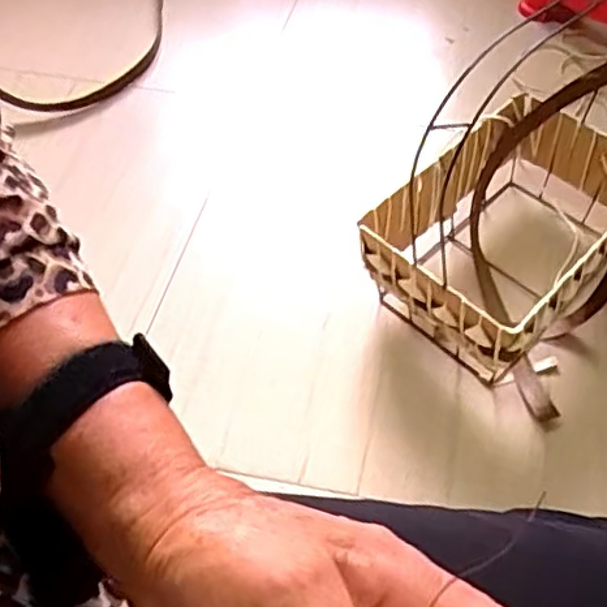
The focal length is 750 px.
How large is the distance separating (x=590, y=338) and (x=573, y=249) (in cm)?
14.8

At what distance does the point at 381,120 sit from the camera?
5.895ft

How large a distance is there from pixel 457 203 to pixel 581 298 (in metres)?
0.197

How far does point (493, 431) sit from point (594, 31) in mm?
783

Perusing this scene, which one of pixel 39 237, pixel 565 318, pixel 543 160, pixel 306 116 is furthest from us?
pixel 306 116

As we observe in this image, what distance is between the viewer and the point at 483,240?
3.424ft

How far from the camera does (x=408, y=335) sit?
921 millimetres

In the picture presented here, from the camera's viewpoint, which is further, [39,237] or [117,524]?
[39,237]

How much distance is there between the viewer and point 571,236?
102.7 centimetres

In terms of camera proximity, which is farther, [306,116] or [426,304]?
[306,116]

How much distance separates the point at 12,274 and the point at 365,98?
1.653m

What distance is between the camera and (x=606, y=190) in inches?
38.27

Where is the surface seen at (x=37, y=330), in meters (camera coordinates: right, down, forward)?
(-0.101, 0.009, 0.300)

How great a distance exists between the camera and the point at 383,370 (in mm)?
934

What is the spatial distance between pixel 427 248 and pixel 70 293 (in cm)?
71.2

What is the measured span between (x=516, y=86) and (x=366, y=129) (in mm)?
641

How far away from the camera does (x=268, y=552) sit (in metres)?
0.242

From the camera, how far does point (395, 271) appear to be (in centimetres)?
86.1

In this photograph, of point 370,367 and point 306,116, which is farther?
point 306,116

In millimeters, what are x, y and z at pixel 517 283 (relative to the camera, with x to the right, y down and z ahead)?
(288, -27, 987)

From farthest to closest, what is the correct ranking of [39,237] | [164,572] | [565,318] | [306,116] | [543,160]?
[306,116] > [543,160] > [565,318] > [39,237] > [164,572]

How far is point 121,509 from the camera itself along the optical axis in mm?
270

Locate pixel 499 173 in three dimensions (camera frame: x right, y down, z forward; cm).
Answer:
(27.6, -18.2, 102.0)
